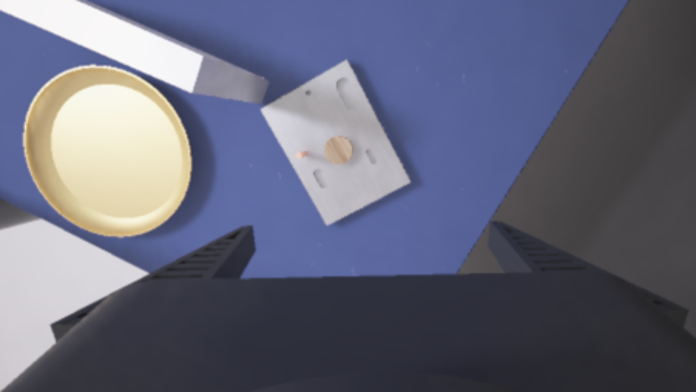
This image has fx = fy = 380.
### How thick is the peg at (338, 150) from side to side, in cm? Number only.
2.4

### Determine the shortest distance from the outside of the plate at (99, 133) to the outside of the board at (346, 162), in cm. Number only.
6.8

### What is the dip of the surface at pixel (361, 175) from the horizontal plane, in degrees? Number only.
0

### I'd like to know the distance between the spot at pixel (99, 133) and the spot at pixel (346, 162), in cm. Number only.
22.6

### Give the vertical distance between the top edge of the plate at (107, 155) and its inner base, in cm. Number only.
1.2

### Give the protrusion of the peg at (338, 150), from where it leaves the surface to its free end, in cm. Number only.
0.8

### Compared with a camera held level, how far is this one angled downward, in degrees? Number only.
78

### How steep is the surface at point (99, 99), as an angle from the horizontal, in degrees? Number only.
0

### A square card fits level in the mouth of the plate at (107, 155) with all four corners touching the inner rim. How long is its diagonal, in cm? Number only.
14.8

